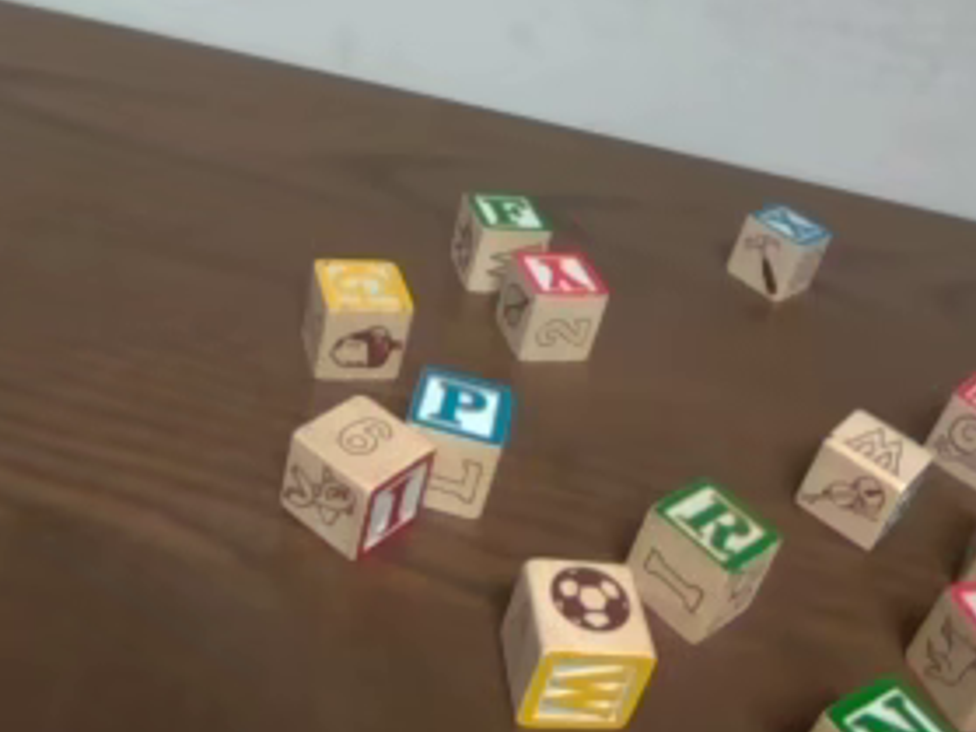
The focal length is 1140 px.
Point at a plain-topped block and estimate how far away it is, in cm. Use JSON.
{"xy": [869, 467], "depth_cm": 37.0}
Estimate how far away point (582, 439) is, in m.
0.396
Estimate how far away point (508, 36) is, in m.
0.598
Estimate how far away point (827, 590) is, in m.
0.360
